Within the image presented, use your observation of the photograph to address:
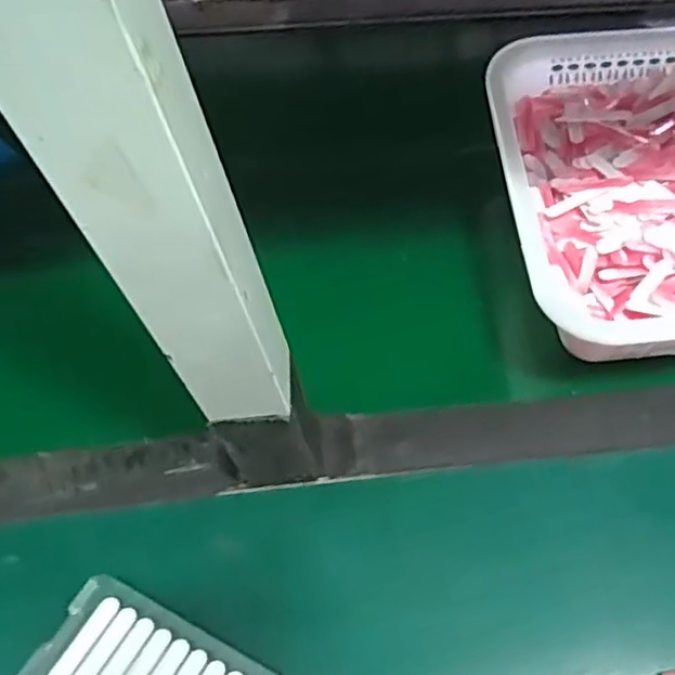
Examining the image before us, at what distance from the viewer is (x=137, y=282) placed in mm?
275

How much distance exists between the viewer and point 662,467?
1.356 ft

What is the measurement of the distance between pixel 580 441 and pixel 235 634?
0.243 meters

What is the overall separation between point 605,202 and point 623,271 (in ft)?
0.168

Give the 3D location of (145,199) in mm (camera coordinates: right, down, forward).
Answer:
(-56, -41, 239)

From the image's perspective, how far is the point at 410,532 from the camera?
17.86 inches

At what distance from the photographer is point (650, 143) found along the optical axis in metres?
0.469

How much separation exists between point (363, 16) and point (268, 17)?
88 mm

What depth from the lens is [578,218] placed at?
45.7 cm

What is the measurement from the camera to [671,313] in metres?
0.409

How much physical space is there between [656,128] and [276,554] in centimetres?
39.5

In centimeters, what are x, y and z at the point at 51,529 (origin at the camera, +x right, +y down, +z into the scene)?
(-16.7, 11.9, 45.7)

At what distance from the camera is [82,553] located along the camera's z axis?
1.459ft

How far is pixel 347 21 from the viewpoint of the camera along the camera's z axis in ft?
2.311

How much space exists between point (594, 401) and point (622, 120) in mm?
210

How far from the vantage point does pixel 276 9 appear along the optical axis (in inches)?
27.52

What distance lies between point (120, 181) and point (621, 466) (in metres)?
0.340

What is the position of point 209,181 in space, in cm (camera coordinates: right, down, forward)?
(-4.0, -5.2, 26.0)
